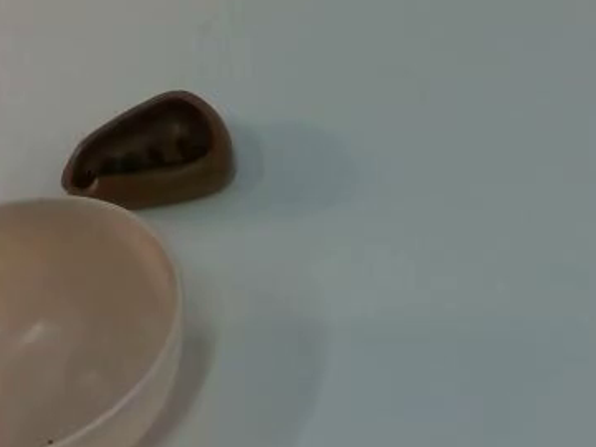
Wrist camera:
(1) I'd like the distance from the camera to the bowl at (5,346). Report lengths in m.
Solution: roughly 0.511 m
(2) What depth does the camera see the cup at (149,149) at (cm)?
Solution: roughly 57.7 cm
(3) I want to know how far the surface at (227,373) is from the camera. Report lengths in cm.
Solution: roughly 48.2 cm
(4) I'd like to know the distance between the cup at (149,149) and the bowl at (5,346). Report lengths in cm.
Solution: roughly 13.6 cm
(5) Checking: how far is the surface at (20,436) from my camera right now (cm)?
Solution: roughly 47.3 cm
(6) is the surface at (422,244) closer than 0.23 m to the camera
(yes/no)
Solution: no
